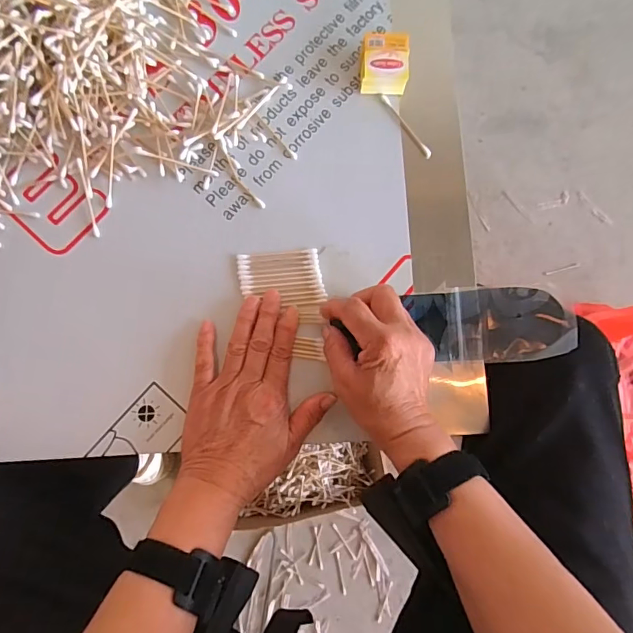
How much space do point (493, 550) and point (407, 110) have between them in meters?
0.368

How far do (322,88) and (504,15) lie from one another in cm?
75.5

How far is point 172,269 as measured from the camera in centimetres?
41.0

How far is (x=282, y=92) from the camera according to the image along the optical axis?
0.429 metres

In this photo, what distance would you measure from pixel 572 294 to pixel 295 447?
71.3 cm

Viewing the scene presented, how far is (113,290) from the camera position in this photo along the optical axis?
406 mm

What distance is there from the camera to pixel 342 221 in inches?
16.45

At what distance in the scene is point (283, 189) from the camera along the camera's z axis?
419 mm

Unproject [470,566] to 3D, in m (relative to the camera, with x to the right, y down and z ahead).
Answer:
(0.097, 0.157, 0.289)

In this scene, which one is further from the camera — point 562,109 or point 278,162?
point 562,109

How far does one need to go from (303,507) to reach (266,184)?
0.554 meters

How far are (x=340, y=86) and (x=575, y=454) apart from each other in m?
0.374

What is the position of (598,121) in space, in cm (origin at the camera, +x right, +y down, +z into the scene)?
(56.1, -38.8, 91.9)

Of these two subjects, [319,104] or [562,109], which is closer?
[319,104]

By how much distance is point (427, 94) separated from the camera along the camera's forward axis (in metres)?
0.430

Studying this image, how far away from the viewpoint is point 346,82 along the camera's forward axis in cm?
43.4

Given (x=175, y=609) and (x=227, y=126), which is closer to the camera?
(x=175, y=609)

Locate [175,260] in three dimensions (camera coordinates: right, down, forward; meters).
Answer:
(-0.127, -0.050, 0.410)

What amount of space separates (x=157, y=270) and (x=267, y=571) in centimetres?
61.3

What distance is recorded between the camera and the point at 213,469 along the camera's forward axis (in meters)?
0.347

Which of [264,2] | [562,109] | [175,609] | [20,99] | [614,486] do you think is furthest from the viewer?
[562,109]

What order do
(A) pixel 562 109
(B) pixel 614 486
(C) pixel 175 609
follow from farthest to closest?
(A) pixel 562 109 > (B) pixel 614 486 > (C) pixel 175 609

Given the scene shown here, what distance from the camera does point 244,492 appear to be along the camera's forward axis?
0.346 m
